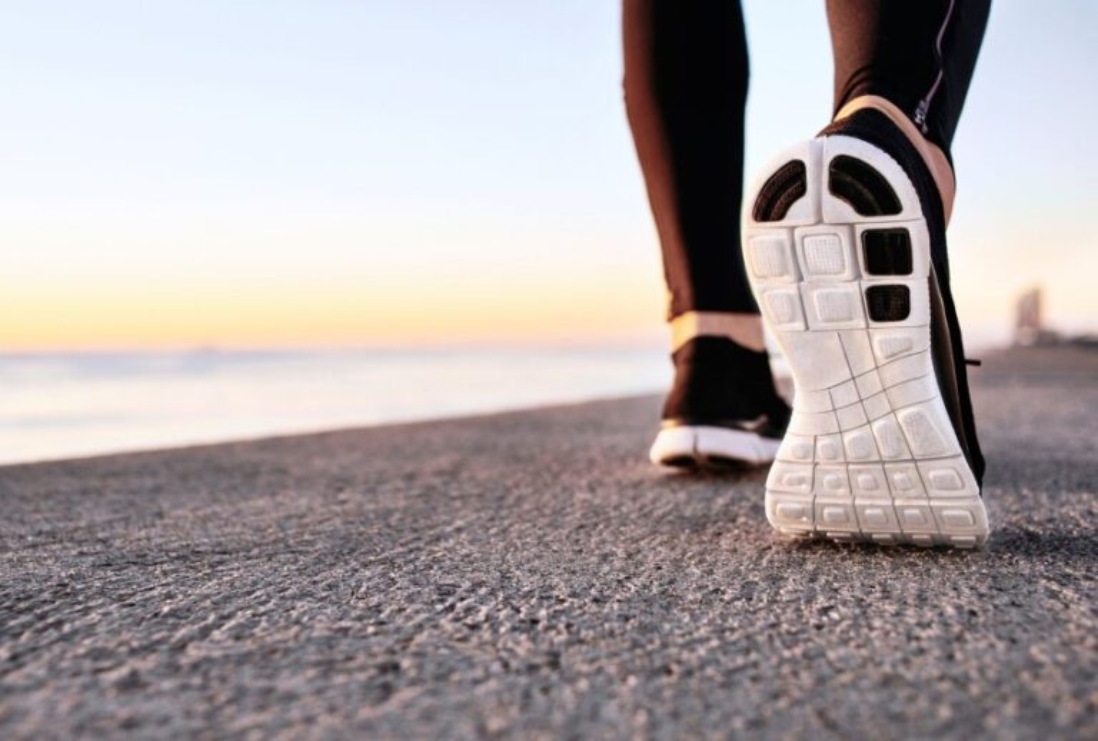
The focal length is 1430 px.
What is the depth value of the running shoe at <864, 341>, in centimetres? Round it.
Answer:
The depth is 66 centimetres.
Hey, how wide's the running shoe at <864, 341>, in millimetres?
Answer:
Probably around 80 millimetres.
